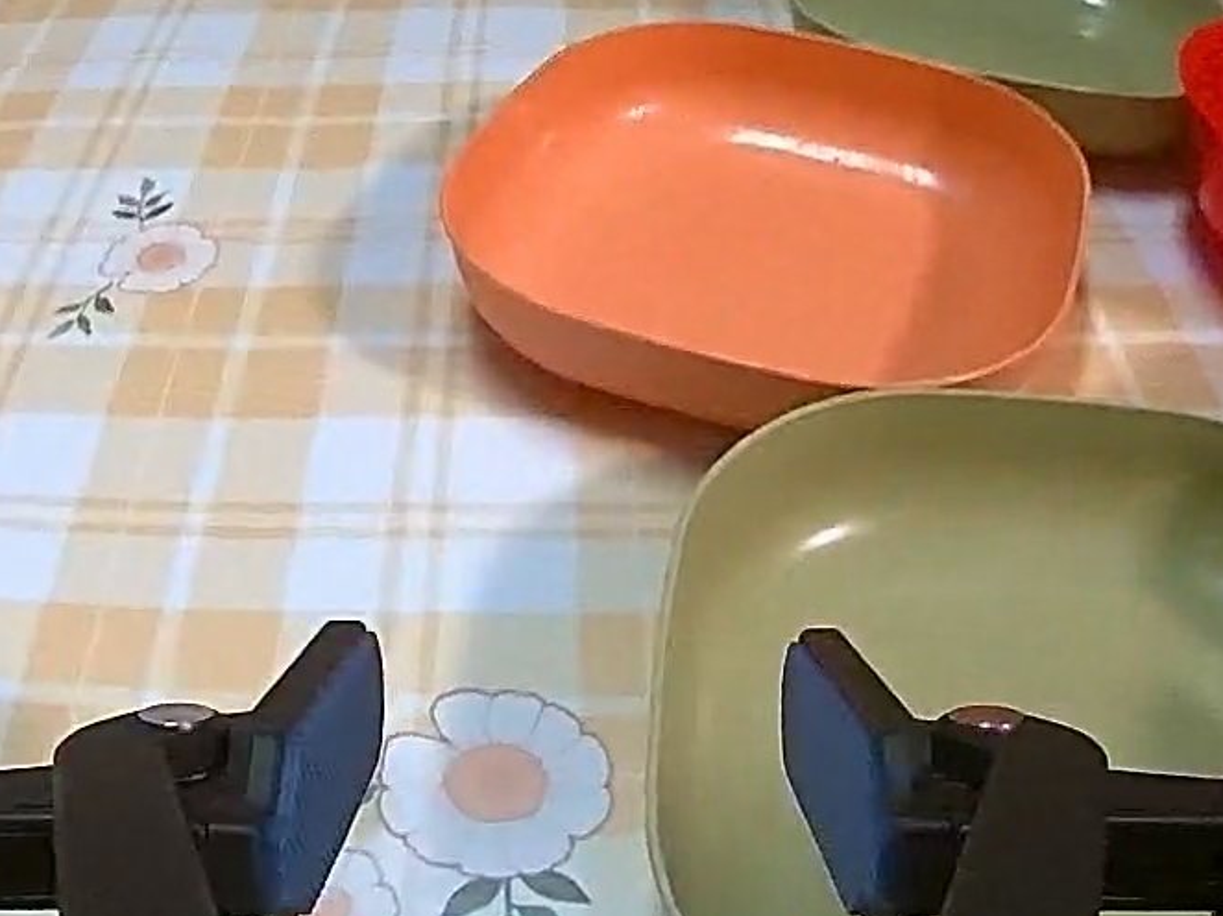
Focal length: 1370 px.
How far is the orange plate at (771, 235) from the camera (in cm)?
32.2
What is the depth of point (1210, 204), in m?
0.334
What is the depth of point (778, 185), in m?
0.366
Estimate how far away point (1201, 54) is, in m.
0.346
